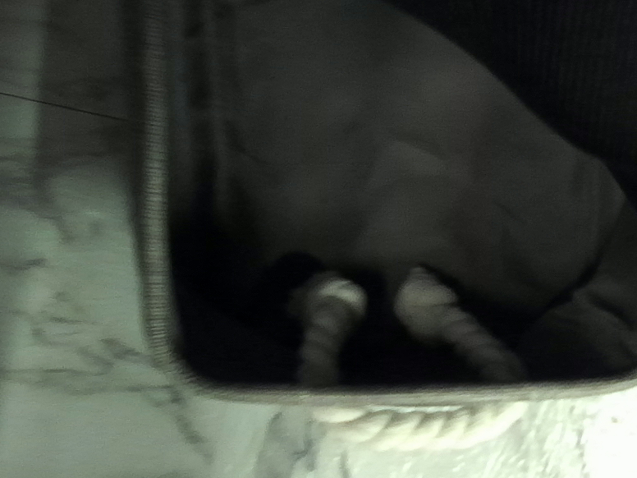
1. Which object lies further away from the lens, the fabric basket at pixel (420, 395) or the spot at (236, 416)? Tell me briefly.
It would be the spot at (236, 416).
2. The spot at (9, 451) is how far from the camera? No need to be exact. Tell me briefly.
45 cm or so.
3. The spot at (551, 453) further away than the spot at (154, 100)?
Yes.
